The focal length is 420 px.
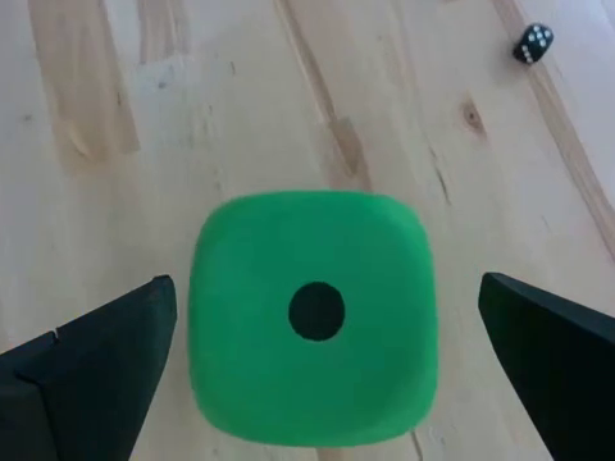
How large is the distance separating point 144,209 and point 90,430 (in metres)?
0.16

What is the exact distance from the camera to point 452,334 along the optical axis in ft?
0.66

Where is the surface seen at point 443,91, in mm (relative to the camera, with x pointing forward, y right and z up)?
(223, 73, 74)

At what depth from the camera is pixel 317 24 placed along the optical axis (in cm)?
23.1

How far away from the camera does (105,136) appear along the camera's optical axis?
8.74 inches

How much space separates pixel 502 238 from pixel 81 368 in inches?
7.70

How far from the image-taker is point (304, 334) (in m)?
0.12

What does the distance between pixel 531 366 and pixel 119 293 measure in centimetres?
18.4

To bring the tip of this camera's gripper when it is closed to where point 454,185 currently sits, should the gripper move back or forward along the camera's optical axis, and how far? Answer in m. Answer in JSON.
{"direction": "forward", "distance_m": 0.104}

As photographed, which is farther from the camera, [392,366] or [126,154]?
[126,154]

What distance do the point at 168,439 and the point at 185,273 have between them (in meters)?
0.08

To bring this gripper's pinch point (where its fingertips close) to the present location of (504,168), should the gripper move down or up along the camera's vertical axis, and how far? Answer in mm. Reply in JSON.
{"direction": "up", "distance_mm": 50}

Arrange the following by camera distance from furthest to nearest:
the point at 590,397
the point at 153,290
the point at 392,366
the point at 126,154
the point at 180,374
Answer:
1. the point at 126,154
2. the point at 180,374
3. the point at 392,366
4. the point at 153,290
5. the point at 590,397

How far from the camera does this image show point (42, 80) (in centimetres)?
22.9

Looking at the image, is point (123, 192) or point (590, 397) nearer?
point (590, 397)

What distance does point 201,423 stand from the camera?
7.71 inches

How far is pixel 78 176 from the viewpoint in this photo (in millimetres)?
218

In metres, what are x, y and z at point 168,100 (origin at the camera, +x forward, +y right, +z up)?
(0.225, -0.075, 0.071)

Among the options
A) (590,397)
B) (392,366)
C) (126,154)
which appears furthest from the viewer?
(126,154)

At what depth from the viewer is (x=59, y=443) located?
2.46 inches

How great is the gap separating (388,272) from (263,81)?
0.14m

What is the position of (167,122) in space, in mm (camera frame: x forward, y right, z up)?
(223, -75, 58)

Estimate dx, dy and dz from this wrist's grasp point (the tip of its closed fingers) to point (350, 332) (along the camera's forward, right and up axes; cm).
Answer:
(1.4, 0.4, -1.2)

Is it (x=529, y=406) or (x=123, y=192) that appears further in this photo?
(x=123, y=192)

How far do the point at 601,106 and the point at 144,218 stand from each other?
0.806ft

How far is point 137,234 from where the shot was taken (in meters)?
0.21

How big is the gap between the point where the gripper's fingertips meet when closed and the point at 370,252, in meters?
0.02
